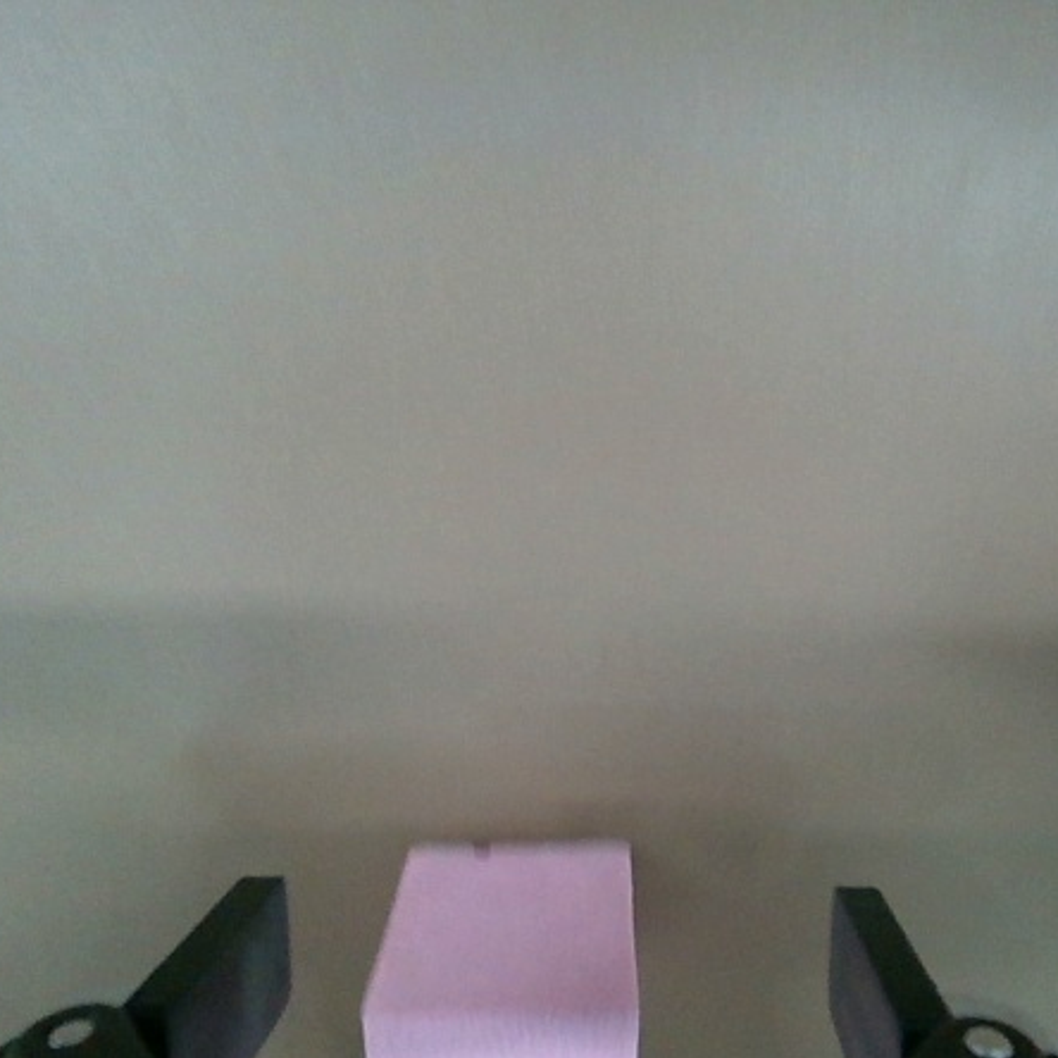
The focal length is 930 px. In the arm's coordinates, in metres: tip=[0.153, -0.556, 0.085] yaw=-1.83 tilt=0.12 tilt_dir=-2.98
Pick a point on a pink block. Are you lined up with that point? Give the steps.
Pink block: pixel (503, 987)
Where the gripper would land: (565, 747)
Gap right in the image ≈ -0.014 m
Gap up in the image ≈ -0.030 m
Image right, in the arm's axes = (cos(yaw), sin(yaw)) = (cos(-1.83), sin(-1.83)) = (-0.256, -0.967)
Image up, in the arm's axes = (-sin(yaw), cos(yaw)) = (0.967, -0.256)
Move = gap right * image right + gap up * image up = -0.014 * (-0.256, -0.967) + (-0.030) * (0.967, -0.256) = (-0.025, 0.021) m
Target = tip + move = (0.153, -0.556) + (-0.025, 0.021) = (0.128, -0.535) m
Length of the move = sqrt((-0.025)^2 + 0.021^2) = 0.033 m
Lined up (within 0.02 m)? 0.033 >= 0.02, so no
